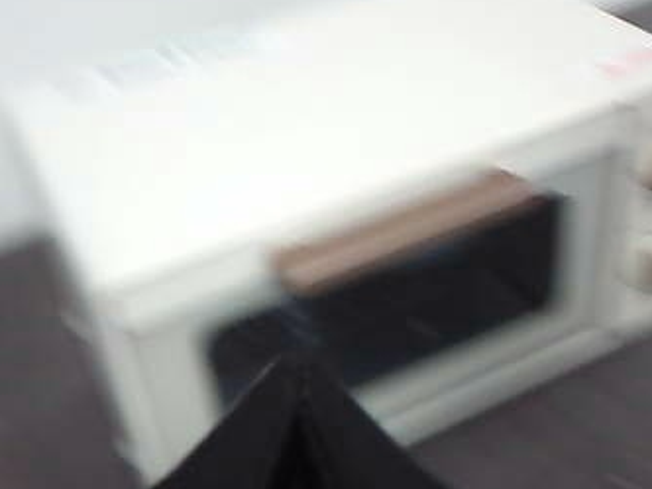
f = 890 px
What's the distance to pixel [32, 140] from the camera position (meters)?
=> 0.498 meters
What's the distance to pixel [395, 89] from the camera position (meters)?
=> 0.506 meters
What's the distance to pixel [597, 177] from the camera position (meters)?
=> 0.494 meters
